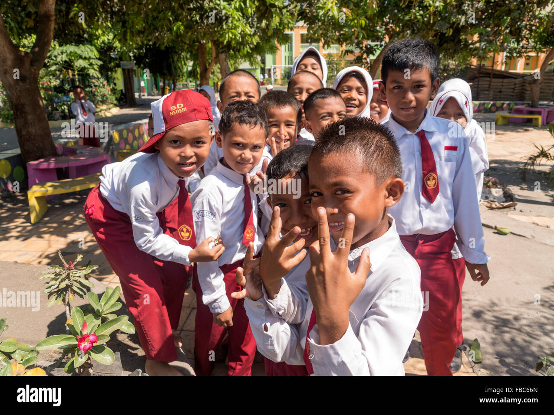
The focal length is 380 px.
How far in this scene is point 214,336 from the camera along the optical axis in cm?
242

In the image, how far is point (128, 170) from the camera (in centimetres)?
220

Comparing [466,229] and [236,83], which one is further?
[236,83]

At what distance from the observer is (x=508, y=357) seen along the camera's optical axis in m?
2.82

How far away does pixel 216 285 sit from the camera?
2.14m

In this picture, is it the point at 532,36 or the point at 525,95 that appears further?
the point at 525,95

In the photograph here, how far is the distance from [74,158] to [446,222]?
242 inches

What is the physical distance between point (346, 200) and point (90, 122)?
993cm

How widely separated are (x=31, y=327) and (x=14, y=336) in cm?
13

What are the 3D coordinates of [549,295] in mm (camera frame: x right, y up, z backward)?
(2580, -831, -3634)

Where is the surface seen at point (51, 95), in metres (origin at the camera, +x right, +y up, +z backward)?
(-9.51, 4.73, -16.17)

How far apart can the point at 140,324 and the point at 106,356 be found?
35 centimetres

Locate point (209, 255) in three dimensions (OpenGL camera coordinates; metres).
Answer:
(-0.35, -0.25, -1.98)

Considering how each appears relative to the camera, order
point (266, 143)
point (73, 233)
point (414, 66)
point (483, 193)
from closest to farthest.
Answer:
point (414, 66) → point (266, 143) → point (73, 233) → point (483, 193)

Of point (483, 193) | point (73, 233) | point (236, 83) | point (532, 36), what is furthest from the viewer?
point (532, 36)

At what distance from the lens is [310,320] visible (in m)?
1.37

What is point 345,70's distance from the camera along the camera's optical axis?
3372 mm

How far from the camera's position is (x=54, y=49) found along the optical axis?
1624 cm

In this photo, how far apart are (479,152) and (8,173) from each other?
6941 millimetres

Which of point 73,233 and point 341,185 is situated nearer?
point 341,185

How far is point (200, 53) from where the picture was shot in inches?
423

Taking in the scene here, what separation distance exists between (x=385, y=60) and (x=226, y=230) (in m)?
1.36

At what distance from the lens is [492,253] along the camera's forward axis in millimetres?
4478
